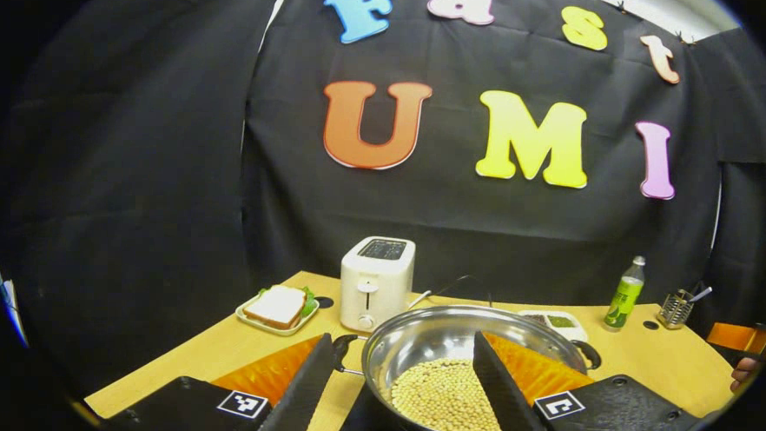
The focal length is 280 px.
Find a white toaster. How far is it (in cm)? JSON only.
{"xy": [376, 265], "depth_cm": 46.5}
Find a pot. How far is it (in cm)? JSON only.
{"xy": [426, 334], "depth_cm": 36.1}
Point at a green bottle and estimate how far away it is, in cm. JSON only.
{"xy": [631, 284], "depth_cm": 43.7}
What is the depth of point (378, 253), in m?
0.532
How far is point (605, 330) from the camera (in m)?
0.473
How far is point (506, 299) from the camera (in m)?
0.753
